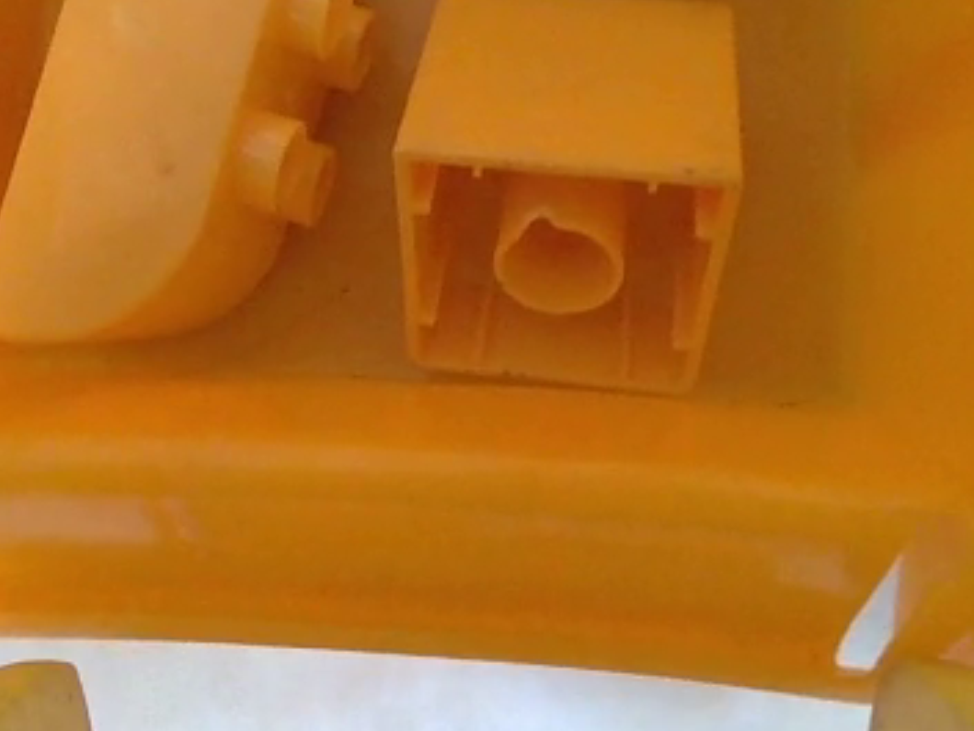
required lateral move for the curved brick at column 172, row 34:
Left
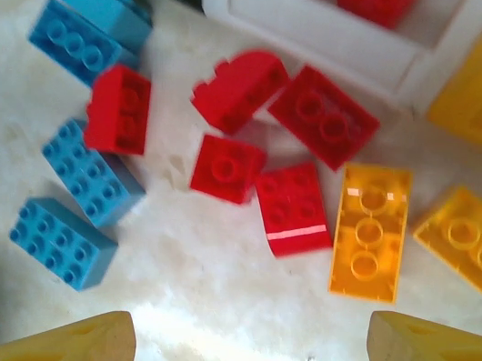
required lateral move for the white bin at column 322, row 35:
Right
